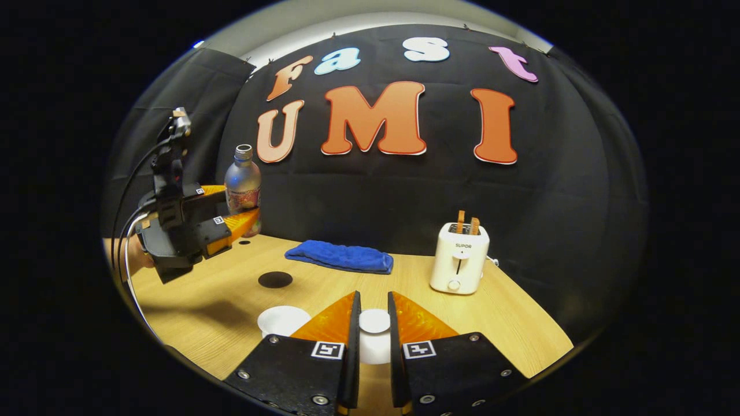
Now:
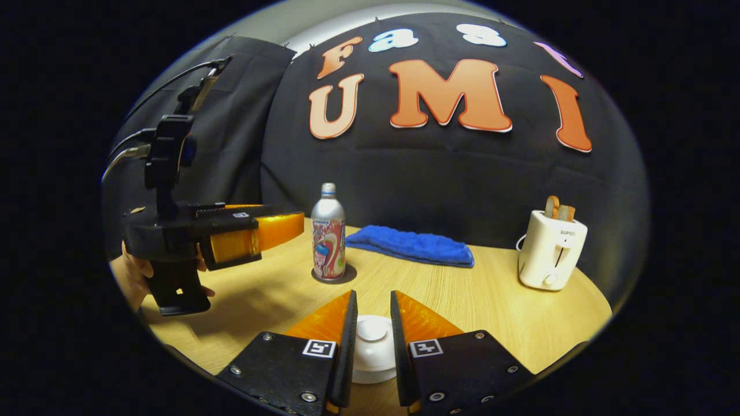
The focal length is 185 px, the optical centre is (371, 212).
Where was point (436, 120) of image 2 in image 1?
[359, 147]
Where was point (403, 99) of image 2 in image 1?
[332, 127]
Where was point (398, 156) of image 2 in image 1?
[327, 180]
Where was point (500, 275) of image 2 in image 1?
[414, 280]
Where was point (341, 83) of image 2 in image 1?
[285, 108]
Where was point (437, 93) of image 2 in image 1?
[362, 120]
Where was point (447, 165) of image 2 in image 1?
[368, 187]
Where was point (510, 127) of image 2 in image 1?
[424, 149]
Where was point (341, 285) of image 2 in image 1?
[283, 291]
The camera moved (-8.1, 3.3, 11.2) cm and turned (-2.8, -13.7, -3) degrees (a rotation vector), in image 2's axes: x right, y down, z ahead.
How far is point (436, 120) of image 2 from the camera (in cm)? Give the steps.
Match in image 1: (359, 147)
Lens distortion: too large to triangulate
Depth ≈ 47.3 cm
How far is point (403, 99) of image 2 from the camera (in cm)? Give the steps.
Match in image 1: (332, 127)
Lens distortion: too large to triangulate
Depth ≈ 50.5 cm
